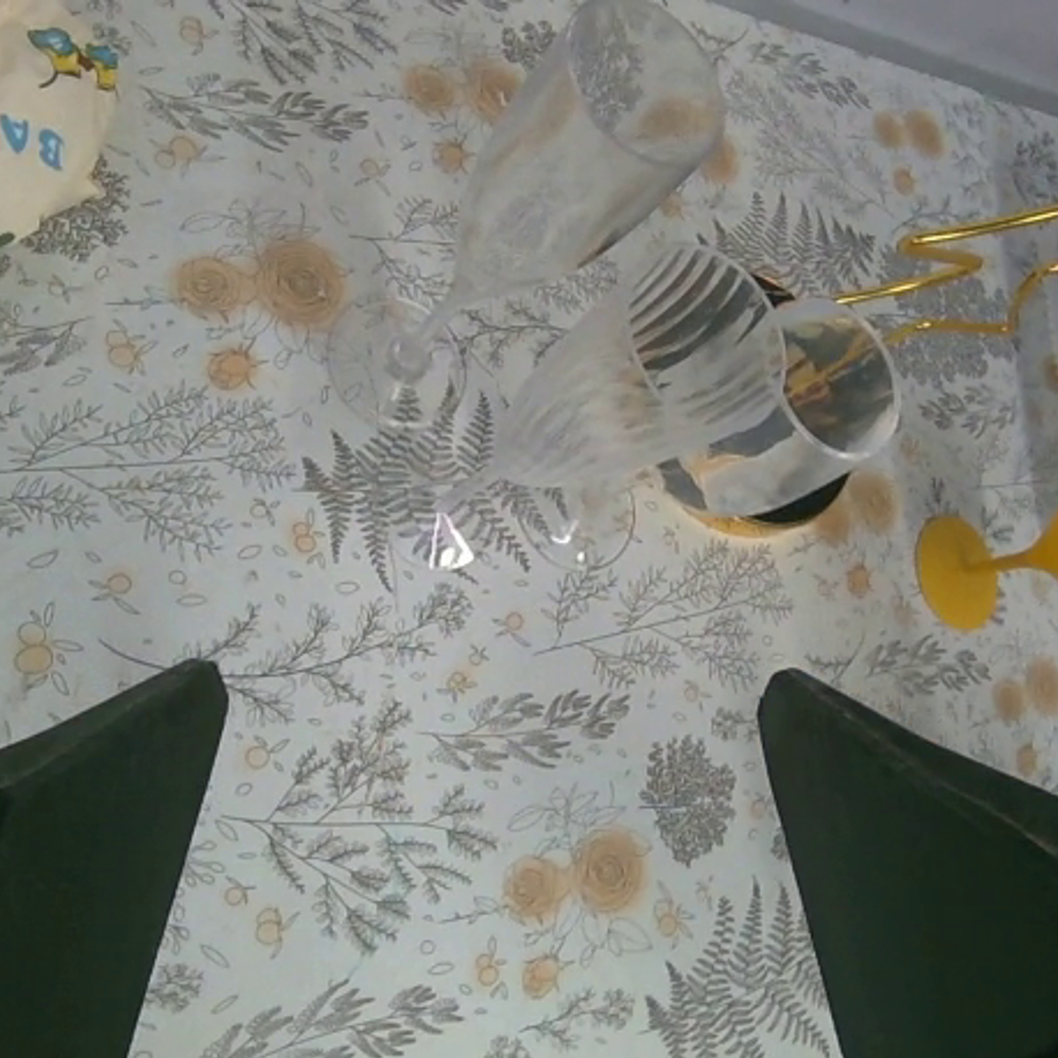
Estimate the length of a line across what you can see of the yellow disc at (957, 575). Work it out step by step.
Real span ≈ 7.4 cm
Opposite edges: (957, 518), (957, 629)
Apparent span = 629 - 518 = 111 px
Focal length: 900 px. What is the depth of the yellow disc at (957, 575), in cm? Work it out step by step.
Depth = focal length · real span / apparent span = 900 · 7.4 / 111 = 60.0 cm
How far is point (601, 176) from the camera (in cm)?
25.0
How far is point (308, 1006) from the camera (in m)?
0.360
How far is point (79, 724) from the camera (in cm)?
11.1
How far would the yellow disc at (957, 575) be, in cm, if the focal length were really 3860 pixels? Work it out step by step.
Depth = focal length · real span / apparent span = 3860 · 7.4 / 111 = 257.3 cm
